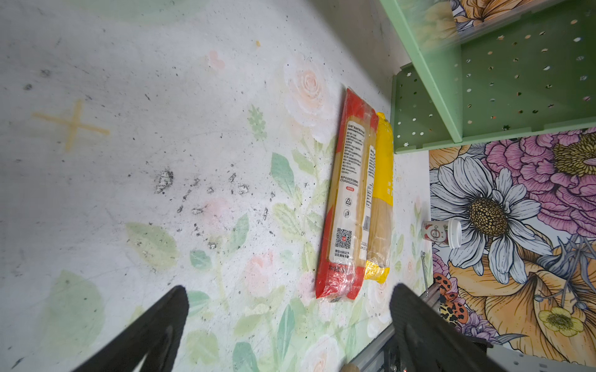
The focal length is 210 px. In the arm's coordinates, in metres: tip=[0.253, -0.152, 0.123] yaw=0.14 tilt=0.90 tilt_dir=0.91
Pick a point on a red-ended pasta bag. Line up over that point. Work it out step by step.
Red-ended pasta bag: pixel (342, 260)
Going straight down, the gripper lands at: (198, 255)
Offset right in the image ~ 0.174 m
Offset up in the image ~ -0.029 m
Image right, in the arm's axes = (cos(yaw), sin(yaw)) = (cos(0.14), sin(0.14)) = (0.990, 0.140)
Image up, in the arm's axes = (-sin(yaw), cos(yaw)) = (-0.140, 0.990)
Move = offset right * image right + offset up * image up = 0.174 * (0.990, 0.140) + (-0.029) * (-0.140, 0.990) = (0.176, -0.004) m
Target = tip + move = (0.253, -0.152) + (0.176, -0.004) = (0.429, -0.156) m
Length of the move = sqrt(0.176**2 + (-0.004)**2) = 0.176 m
Lined up before moving (within 0.02 m)? 0.176 >= 0.02, so no
